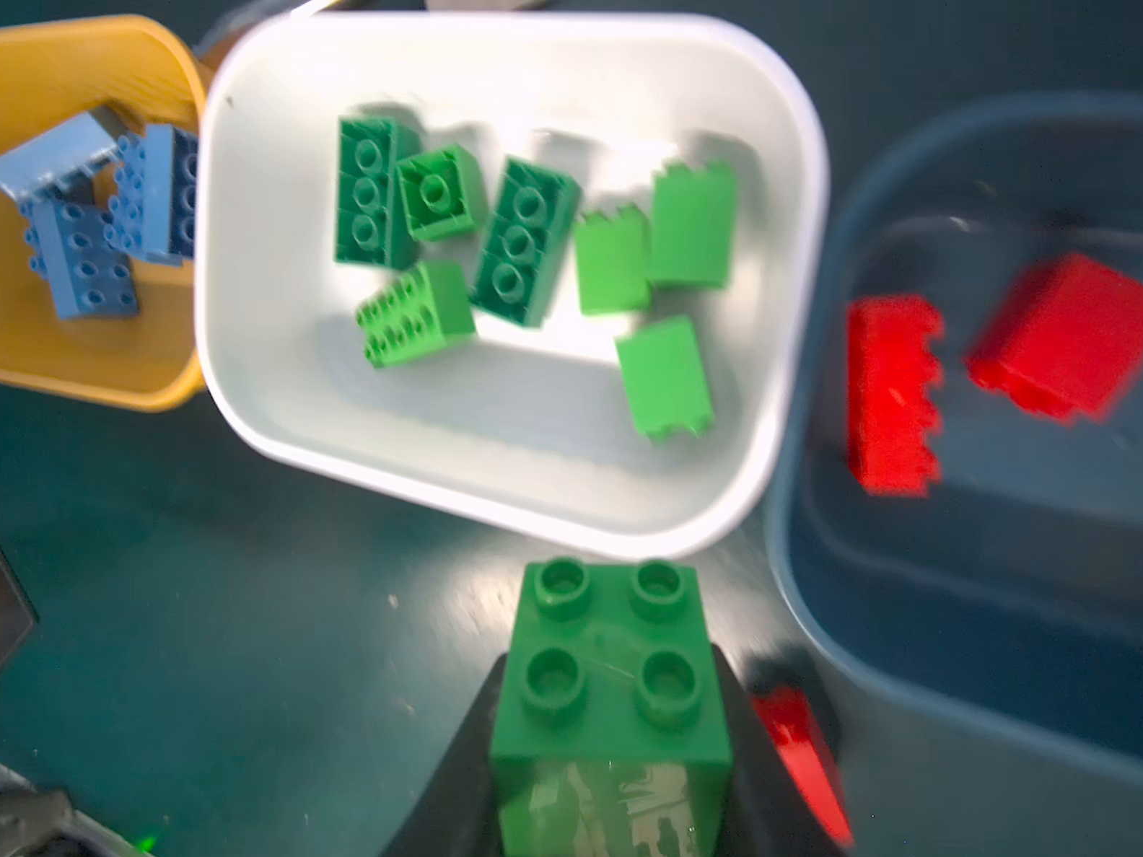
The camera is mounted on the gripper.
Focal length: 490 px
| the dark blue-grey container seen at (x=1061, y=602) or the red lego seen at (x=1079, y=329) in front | the red lego |
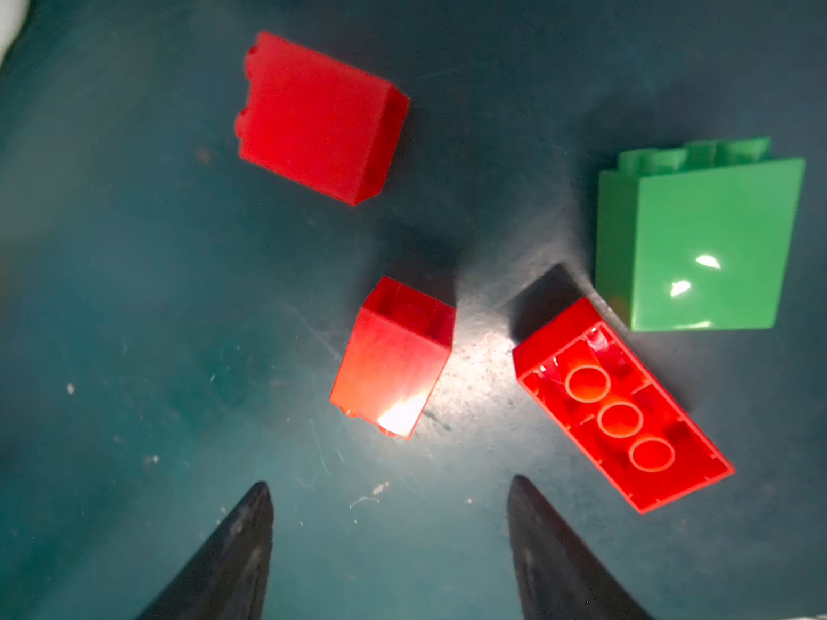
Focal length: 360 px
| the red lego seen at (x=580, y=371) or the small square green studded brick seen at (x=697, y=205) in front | the small square green studded brick |
